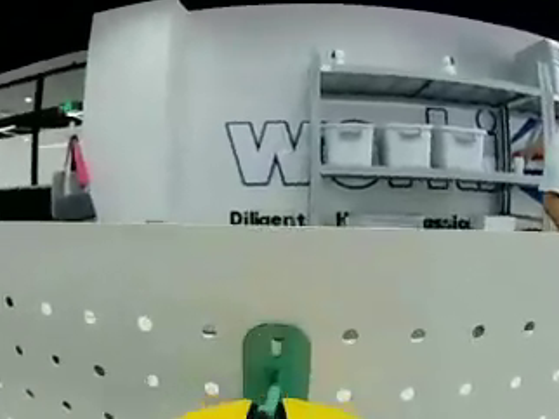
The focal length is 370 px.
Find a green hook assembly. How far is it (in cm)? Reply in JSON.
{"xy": [275, 365], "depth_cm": 12.8}
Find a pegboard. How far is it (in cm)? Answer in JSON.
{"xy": [52, 339], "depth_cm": 14.2}
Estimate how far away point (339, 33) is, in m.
2.402
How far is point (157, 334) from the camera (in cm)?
13.6
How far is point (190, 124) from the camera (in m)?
2.563
